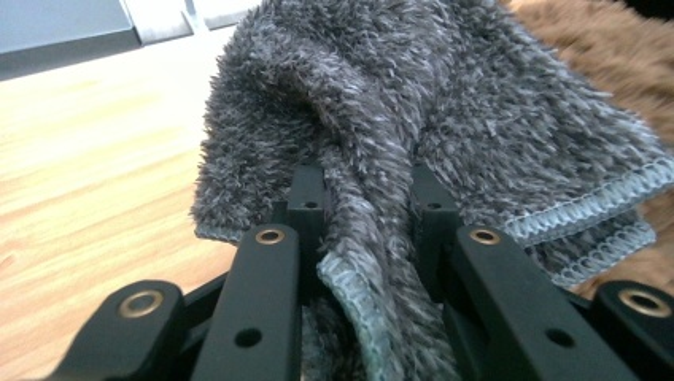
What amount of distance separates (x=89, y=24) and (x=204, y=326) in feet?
5.734

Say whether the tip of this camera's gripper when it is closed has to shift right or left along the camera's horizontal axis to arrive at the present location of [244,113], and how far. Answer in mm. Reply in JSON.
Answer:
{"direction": "left", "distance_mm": 39}

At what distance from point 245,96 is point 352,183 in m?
0.060

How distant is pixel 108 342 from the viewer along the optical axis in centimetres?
5.1

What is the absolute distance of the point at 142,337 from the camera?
0.052 metres

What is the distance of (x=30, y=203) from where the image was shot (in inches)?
8.89

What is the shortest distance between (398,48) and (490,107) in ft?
0.125

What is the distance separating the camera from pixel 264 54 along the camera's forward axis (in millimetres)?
120

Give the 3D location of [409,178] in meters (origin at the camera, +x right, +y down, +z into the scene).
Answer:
(0.020, -0.003, 0.094)

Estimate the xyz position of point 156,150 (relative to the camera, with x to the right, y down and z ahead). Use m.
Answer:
(-0.136, -0.031, 0.258)

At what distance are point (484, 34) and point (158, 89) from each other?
0.277 m

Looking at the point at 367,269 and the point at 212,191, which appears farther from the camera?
the point at 212,191

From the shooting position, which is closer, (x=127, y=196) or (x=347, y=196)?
(x=347, y=196)

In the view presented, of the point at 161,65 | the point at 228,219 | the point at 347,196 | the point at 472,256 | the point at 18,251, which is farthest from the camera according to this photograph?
the point at 161,65

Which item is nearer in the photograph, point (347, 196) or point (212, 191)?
point (347, 196)

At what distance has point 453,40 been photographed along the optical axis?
0.426 feet

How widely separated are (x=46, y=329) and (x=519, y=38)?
258 mm

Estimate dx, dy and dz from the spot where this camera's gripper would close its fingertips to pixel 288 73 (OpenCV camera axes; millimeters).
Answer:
(-21, -34, 7)

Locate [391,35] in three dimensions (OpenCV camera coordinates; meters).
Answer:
(0.019, -0.055, 0.122)

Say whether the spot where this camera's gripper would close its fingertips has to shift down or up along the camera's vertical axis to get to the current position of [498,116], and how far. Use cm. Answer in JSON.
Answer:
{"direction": "up", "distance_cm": 2.1}

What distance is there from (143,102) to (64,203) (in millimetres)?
108

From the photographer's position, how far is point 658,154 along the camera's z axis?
0.097 meters

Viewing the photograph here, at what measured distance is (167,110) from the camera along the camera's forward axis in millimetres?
287

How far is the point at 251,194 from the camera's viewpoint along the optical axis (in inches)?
4.51

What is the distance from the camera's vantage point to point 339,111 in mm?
100

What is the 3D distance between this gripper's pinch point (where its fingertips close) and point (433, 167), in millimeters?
27

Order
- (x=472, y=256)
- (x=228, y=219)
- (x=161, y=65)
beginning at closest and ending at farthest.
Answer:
(x=472, y=256) → (x=228, y=219) → (x=161, y=65)
